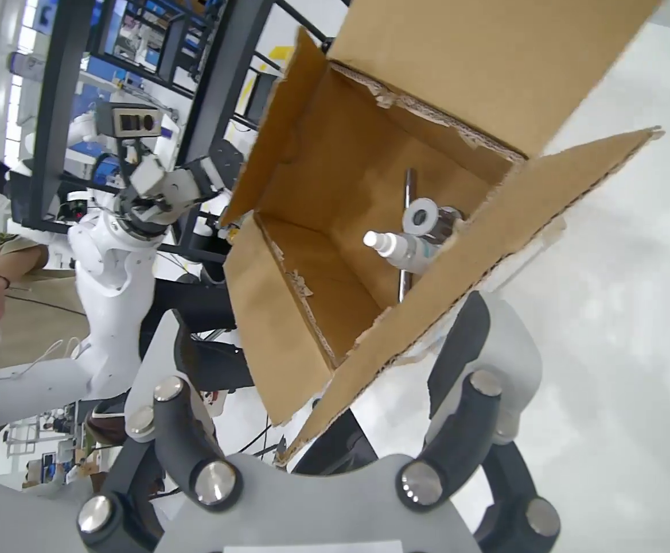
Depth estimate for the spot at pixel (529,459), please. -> 27.6 cm.
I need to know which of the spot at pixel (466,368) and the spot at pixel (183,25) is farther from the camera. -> The spot at pixel (183,25).
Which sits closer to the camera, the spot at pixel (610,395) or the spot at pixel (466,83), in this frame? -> The spot at pixel (466,83).
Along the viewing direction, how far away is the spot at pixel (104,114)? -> 28.8 cm.
